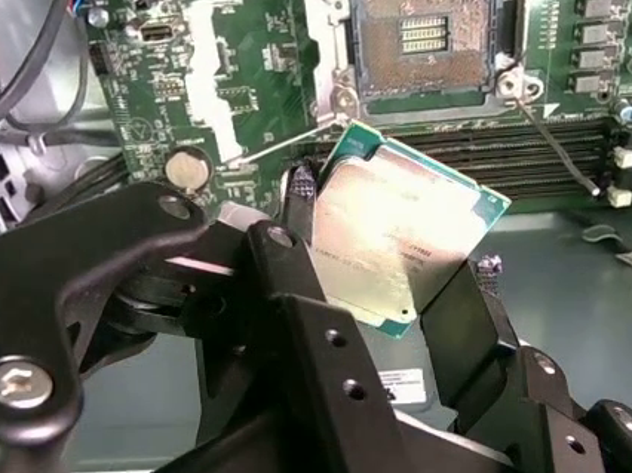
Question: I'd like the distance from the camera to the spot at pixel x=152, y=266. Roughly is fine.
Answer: 0.10 meters.

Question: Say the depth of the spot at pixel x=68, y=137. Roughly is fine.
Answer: 0.30 meters.

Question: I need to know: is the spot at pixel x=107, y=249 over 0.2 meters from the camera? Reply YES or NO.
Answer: NO.

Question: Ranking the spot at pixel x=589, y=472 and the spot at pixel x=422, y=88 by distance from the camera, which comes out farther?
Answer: The spot at pixel x=422, y=88.

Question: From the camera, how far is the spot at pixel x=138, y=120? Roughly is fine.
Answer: 0.28 meters.

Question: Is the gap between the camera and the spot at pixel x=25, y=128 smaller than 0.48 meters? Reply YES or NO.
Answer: YES.

